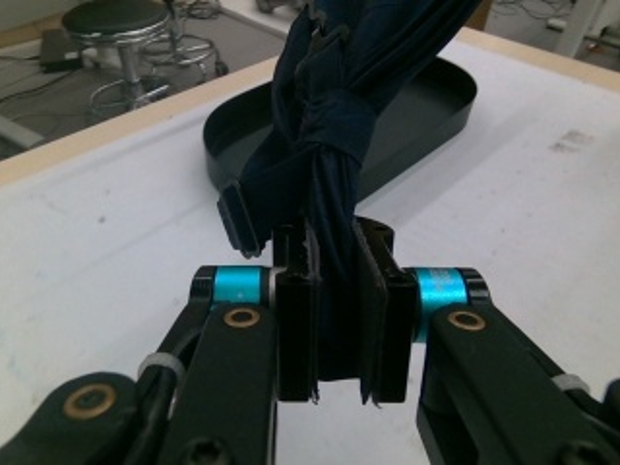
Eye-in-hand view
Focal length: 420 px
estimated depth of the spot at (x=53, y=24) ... 2043 mm
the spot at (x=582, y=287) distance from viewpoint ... 285 mm
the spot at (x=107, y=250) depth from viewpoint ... 286 mm
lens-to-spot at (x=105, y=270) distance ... 275 mm
